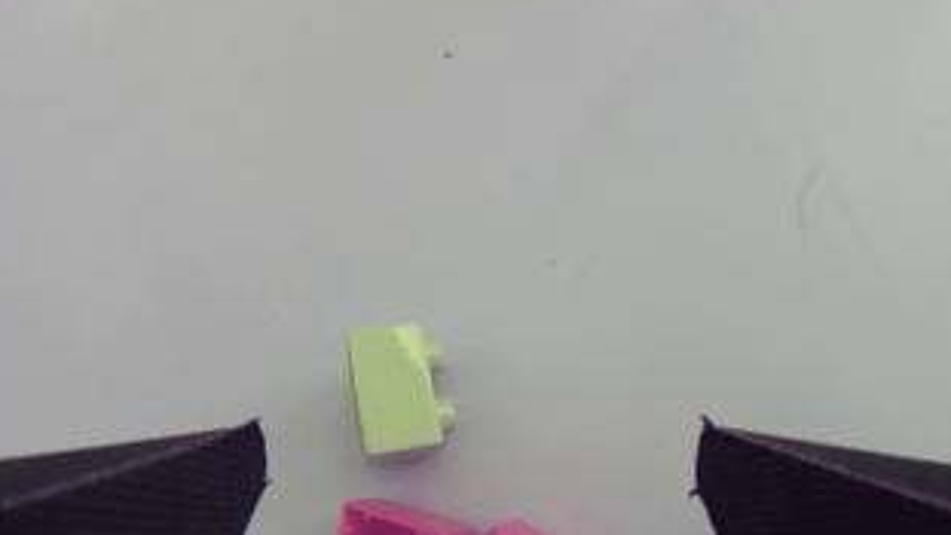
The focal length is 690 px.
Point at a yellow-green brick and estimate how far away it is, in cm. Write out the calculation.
Position in the image: (389, 350)
Opposite edges: (389, 328), (410, 448)
Size in pixels = sqrt((410 - 389)**2 + (448 - 328)**2) = 122 px
Real size ~ 3.0 cm
Depth = focal length * real size / size in pixels = 690 * 3.0 / 122 = 17.0 cm
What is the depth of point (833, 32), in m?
0.172
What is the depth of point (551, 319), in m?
0.187
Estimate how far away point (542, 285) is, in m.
0.191
